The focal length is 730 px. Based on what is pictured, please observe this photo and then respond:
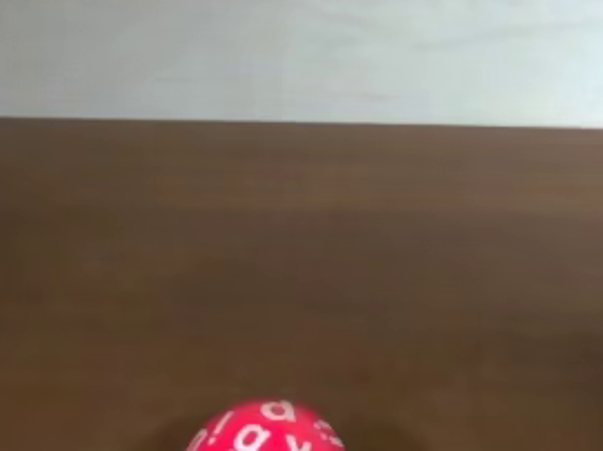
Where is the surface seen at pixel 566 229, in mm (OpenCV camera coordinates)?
(174, 3, 459)

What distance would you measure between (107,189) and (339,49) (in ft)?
0.712

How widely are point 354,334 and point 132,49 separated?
1.196 feet

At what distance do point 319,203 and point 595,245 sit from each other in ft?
0.614

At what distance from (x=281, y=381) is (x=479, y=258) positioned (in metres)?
0.155

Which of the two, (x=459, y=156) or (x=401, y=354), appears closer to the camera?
(x=401, y=354)

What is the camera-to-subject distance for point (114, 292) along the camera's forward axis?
0.433 m

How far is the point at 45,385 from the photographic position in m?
0.366

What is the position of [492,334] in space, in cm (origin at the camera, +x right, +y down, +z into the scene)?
(10.2, 5.8, 37.6)

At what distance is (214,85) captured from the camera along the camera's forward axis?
0.634 metres

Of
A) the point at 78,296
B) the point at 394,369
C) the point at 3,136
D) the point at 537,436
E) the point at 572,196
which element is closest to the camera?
the point at 537,436

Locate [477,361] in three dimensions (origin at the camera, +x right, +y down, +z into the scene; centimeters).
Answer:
(8.9, 6.9, 35.8)

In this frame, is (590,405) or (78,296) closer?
(590,405)

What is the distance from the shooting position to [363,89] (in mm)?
615

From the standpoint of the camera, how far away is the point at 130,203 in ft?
1.721

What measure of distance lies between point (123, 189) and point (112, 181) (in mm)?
18

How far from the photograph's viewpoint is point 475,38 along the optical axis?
579 millimetres

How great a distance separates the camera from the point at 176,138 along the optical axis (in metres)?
0.618

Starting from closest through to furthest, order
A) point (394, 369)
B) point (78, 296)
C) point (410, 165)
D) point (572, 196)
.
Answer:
point (394, 369) < point (78, 296) < point (572, 196) < point (410, 165)

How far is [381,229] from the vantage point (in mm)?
474

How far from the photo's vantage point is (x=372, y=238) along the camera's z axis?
46.6 cm

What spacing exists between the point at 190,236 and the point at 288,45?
0.690ft

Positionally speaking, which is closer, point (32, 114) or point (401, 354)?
point (401, 354)
